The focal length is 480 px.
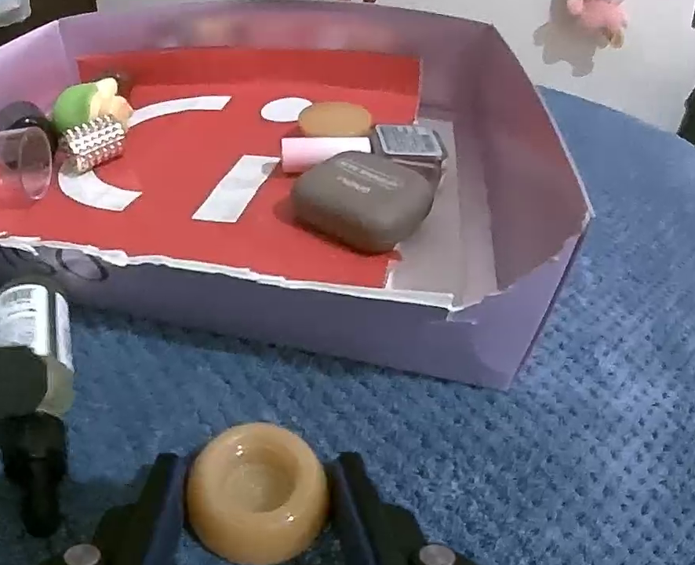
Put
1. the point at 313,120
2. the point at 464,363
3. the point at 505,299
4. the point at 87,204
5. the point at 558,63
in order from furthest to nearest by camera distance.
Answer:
the point at 558,63
the point at 313,120
the point at 87,204
the point at 464,363
the point at 505,299

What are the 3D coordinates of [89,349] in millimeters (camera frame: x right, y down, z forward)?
(-86, 21, 144)

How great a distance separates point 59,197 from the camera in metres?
0.209

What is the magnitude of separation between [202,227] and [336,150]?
0.072 metres

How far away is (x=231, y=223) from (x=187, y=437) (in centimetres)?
9.8

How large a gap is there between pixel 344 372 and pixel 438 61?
0.735 feet

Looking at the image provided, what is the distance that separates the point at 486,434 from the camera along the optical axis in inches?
5.32

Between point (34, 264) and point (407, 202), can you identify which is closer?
point (34, 264)

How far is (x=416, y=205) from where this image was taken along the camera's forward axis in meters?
0.184

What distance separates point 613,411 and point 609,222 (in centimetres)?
12.6

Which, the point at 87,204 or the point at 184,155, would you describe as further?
the point at 184,155

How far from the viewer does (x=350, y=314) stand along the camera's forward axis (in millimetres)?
127

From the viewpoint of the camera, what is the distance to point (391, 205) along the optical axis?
17.8 cm

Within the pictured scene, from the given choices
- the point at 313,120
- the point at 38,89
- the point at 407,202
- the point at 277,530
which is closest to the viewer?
the point at 277,530

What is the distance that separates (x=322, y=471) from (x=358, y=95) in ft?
0.807

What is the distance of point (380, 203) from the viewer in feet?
0.585

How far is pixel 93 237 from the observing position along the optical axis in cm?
18.5

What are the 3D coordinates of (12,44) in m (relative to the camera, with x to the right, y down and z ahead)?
(-0.217, -0.177, 0.243)

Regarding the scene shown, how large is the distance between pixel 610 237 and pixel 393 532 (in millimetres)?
200

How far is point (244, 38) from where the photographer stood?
0.945 feet

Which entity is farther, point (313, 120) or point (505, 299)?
point (313, 120)

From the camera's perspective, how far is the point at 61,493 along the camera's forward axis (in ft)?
0.349

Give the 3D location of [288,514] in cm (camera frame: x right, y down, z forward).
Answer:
(-1.2, 5.1, 9.7)
